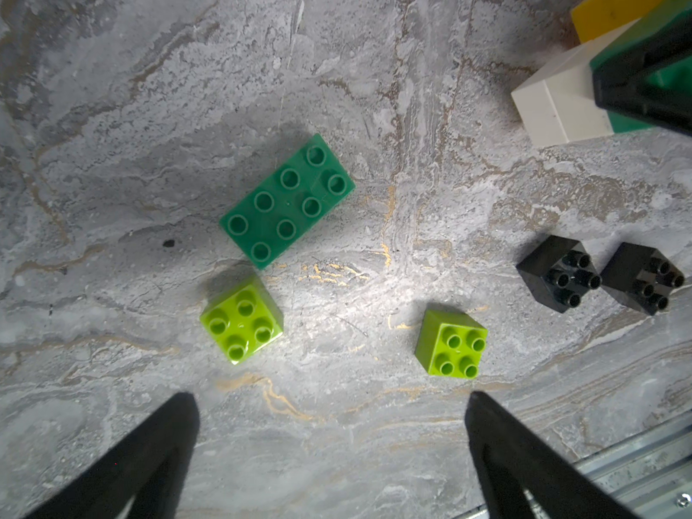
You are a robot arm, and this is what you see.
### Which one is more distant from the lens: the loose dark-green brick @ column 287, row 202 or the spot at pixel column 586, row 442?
spot at pixel column 586, row 442

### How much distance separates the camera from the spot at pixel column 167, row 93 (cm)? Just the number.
13

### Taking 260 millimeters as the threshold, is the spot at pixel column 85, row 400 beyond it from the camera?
No.

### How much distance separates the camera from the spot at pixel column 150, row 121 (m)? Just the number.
0.13

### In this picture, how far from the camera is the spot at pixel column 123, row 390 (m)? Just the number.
0.16

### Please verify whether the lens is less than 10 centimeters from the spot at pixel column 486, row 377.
No.

